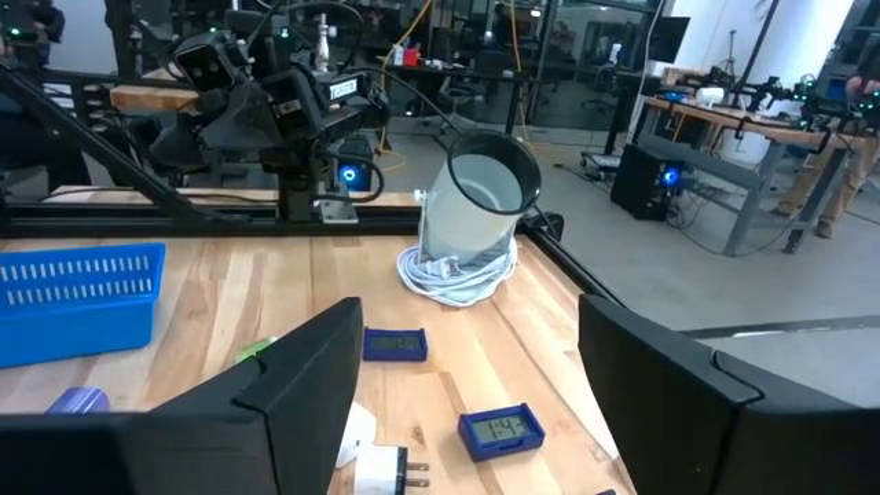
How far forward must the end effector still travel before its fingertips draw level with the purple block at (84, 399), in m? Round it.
roughly 0.16 m
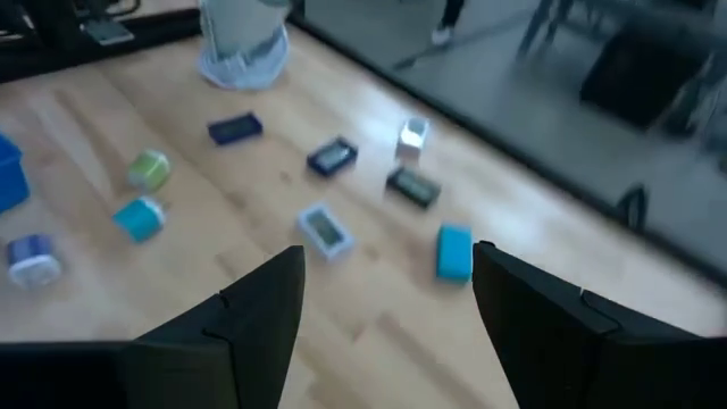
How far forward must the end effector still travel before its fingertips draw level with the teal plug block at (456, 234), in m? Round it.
roughly 0.28 m
